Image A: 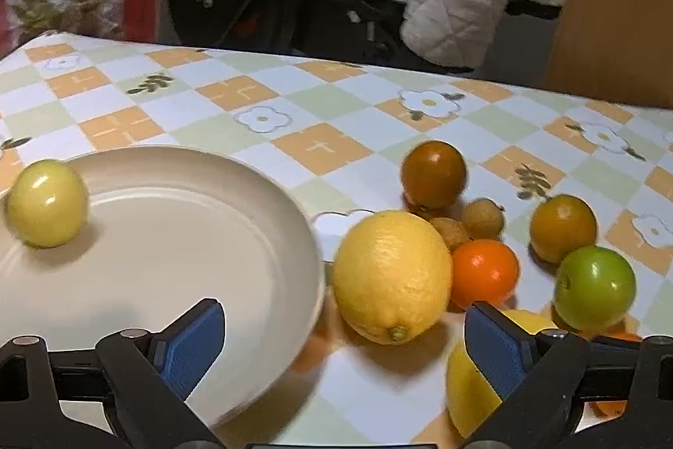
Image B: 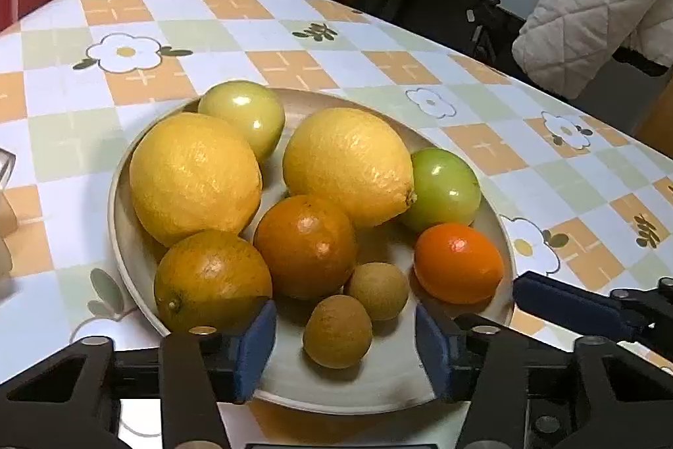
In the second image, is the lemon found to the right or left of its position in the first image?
left
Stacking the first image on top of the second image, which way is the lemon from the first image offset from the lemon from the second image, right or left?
right
